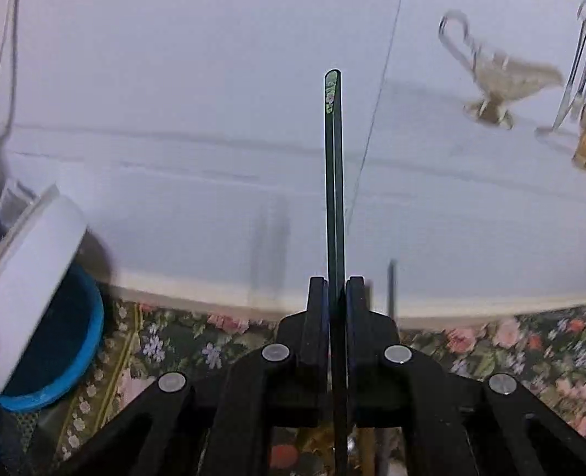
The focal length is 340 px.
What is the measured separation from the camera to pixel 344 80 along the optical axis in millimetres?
220

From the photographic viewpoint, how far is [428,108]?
22.9cm

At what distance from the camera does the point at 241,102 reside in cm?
23.1

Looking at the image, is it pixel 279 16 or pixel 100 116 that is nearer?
pixel 279 16

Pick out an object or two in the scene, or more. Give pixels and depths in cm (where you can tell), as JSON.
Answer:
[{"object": "open white-lidded blue tub", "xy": [60, 331]}, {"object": "white wall", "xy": [208, 30], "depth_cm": 19.9}, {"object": "thin dark-green utensil handle", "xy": [332, 158]}]

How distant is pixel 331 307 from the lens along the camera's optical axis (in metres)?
0.105

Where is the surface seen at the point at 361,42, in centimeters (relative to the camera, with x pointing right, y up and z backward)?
(4.5, 13.6, -20.2)

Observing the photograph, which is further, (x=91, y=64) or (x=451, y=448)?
(x=91, y=64)

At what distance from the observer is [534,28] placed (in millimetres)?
178

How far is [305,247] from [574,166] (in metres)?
0.289

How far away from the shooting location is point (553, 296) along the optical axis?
359 millimetres

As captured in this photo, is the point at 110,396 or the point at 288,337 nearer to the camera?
the point at 288,337

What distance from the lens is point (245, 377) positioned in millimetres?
74

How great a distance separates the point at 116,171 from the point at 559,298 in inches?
21.75

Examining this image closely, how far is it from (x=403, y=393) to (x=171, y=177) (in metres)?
0.251

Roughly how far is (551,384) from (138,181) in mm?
507

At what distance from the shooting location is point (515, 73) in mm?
204

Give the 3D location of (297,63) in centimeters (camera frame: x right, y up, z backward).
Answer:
(0.0, 12.1, -21.3)
